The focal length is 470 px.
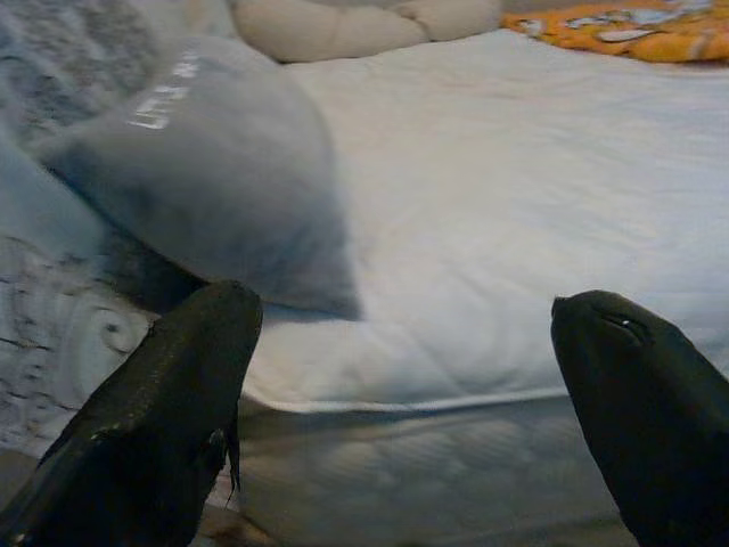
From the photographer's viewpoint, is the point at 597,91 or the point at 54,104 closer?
the point at 54,104

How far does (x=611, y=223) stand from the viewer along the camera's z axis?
0.538m

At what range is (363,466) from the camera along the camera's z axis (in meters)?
0.462

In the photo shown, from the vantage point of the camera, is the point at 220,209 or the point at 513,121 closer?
the point at 220,209

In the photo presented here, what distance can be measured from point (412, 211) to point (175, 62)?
0.995 feet

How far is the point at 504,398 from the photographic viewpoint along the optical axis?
442 mm

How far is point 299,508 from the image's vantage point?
0.490 metres

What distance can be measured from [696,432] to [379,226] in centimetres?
51.2

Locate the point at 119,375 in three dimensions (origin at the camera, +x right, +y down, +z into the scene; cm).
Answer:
(-3.6, 1.4, 6.7)

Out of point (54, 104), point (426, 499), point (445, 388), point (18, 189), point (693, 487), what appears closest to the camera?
point (693, 487)

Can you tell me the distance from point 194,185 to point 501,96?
29.28 inches

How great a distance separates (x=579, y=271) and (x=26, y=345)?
46.2 cm

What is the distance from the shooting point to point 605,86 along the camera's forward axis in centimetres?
90.9

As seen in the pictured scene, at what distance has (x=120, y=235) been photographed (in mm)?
369

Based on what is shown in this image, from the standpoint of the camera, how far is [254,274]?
0.400 m

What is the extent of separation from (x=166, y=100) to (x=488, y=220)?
0.360 meters

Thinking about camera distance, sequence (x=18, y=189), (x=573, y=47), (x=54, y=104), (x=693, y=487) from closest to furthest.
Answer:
1. (x=693, y=487)
2. (x=18, y=189)
3. (x=54, y=104)
4. (x=573, y=47)

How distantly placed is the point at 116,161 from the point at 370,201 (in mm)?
340

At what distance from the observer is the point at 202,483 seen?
74 millimetres

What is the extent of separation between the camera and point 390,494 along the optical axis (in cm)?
49.1

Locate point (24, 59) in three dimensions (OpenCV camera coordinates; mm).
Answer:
(-251, -158, 342)

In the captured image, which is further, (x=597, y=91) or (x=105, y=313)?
(x=597, y=91)

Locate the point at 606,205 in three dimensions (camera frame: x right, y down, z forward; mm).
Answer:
(286, -86, 569)
